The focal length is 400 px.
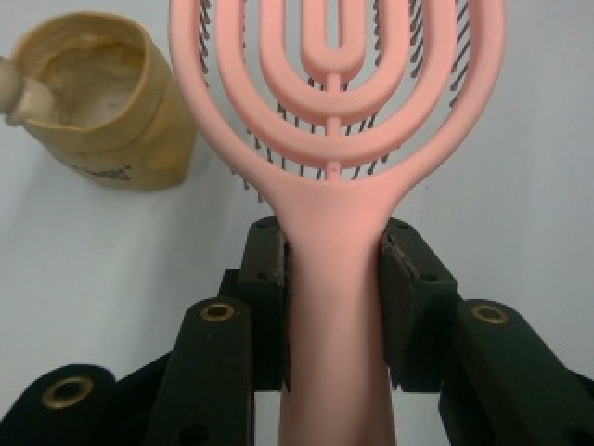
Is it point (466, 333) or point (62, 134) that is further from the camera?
point (62, 134)

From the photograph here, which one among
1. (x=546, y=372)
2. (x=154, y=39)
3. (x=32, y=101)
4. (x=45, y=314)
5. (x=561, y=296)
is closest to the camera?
(x=546, y=372)

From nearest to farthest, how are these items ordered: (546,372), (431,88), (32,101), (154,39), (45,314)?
(546,372), (431,88), (32,101), (45,314), (154,39)

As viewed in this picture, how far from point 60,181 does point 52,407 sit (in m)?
0.25

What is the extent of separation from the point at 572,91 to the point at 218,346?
26.7cm

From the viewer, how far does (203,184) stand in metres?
0.25

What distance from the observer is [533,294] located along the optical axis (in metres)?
0.21

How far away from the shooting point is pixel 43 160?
0.27 metres

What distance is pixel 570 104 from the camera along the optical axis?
0.773ft

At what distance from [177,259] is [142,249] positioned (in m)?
0.02

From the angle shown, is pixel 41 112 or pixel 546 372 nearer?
pixel 546 372

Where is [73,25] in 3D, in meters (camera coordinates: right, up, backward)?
(-0.114, 0.101, -0.201)

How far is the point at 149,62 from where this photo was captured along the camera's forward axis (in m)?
0.18

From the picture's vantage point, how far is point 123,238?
0.25m

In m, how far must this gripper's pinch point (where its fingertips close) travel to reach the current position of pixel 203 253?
0.14

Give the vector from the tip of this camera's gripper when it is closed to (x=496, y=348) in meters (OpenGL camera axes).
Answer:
(0.021, -0.013, 0.051)

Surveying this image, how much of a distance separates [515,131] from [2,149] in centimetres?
33.8

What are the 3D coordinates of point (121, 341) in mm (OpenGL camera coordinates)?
(-100, -68, -228)

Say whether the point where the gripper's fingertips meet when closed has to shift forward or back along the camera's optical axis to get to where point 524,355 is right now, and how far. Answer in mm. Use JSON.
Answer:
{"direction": "back", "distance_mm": 53}

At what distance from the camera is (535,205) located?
8.71 inches

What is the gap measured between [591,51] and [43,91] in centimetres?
30.5

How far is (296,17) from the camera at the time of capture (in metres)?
0.28

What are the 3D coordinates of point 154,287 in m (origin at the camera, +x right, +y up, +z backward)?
(-0.083, -0.038, -0.235)

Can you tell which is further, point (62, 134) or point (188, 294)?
point (188, 294)

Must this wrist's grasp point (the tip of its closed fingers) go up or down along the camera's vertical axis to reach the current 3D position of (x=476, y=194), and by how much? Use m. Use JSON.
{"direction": "up", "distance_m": 0.023}

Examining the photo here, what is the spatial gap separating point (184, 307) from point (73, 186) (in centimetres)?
11.6

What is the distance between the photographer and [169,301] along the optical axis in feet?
0.76
